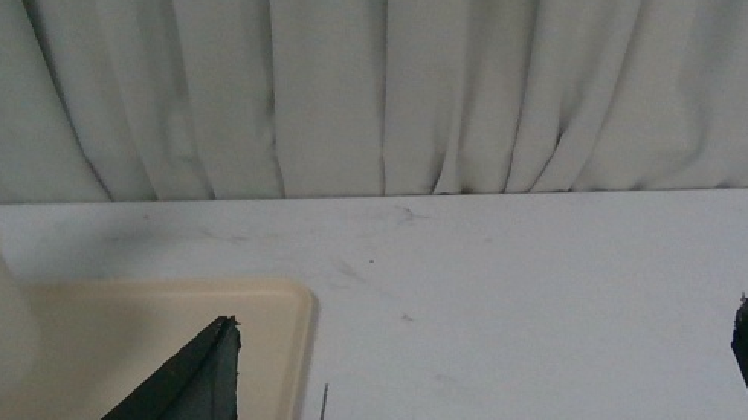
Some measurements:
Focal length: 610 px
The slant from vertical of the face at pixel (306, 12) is 7 degrees.
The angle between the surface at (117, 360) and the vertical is 88 degrees.
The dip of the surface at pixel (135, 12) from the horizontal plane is 82 degrees.
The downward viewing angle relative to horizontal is 33 degrees.
